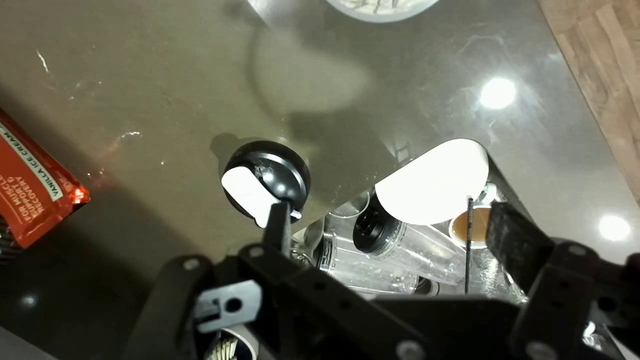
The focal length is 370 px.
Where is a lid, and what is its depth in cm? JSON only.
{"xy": [272, 172], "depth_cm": 37.3}
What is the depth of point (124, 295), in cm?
54.7
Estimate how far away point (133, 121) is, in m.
0.393
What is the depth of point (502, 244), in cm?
14.6
